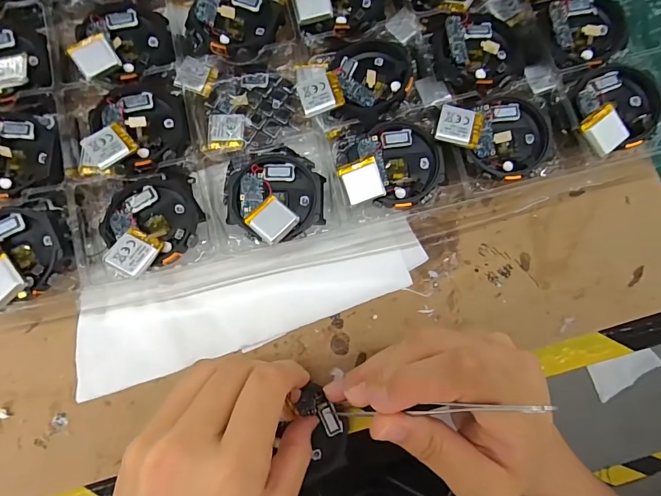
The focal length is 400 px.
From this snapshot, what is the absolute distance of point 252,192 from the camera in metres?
0.221

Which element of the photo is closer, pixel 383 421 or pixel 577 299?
pixel 383 421

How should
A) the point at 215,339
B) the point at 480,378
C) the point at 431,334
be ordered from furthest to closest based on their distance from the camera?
the point at 215,339 → the point at 431,334 → the point at 480,378

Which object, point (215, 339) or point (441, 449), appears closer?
point (441, 449)

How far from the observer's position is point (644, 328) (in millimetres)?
236

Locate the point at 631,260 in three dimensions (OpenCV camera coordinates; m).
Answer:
(0.189, 0.008, 0.249)

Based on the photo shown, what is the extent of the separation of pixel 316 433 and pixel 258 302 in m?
0.083

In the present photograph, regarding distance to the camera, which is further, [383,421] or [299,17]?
[299,17]

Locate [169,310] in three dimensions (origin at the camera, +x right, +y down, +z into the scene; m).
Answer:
(-0.095, 0.038, 0.236)

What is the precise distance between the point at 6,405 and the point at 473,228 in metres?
0.296

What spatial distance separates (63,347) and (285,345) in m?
0.130

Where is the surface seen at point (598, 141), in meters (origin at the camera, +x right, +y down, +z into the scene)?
(0.147, -0.058, 0.218)

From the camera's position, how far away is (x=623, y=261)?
24.9 cm

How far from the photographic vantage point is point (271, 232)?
0.679 ft

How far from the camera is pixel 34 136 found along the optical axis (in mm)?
232

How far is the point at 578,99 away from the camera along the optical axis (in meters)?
0.228

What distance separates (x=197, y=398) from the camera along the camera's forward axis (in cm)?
16.7

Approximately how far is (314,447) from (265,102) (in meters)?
0.205

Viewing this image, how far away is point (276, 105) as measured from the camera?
0.243m

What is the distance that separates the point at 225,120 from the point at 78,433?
20.0 centimetres

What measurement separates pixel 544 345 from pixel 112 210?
261mm

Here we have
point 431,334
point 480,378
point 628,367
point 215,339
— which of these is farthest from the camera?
point 628,367

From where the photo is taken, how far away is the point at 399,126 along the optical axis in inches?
9.04
